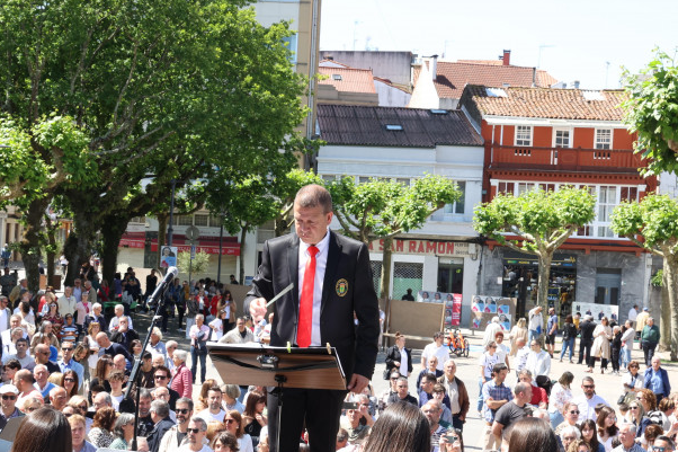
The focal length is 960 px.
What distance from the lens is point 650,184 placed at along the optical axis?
152 feet

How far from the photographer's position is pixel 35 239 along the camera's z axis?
95.3 ft

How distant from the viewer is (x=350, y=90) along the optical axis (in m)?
57.8

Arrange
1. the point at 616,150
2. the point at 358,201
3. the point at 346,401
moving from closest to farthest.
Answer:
1. the point at 346,401
2. the point at 358,201
3. the point at 616,150

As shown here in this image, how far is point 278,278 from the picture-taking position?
228 inches

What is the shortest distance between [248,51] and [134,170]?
18.6 ft

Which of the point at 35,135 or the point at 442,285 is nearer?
the point at 35,135

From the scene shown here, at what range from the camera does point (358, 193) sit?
129ft

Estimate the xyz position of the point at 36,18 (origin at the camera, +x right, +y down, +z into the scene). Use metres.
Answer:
(-8.37, -5.74, 26.36)

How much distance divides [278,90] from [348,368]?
2632 centimetres

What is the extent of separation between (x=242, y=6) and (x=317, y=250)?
26763mm

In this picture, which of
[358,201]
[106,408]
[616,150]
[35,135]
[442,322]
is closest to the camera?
[106,408]

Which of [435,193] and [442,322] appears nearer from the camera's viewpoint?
[442,322]

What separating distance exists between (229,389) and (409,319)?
18.7 meters

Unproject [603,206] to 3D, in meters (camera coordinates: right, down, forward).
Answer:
(12.81, -0.92, 47.05)

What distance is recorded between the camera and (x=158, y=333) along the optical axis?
55.9 feet

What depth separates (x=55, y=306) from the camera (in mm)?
21208

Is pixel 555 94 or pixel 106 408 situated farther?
pixel 555 94

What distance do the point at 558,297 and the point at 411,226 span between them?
11.5 metres

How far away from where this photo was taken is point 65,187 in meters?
30.1

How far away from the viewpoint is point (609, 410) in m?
11.0

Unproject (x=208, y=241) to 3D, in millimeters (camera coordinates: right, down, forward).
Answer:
(-6736, 815, 49405)

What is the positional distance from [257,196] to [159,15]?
36.4 ft
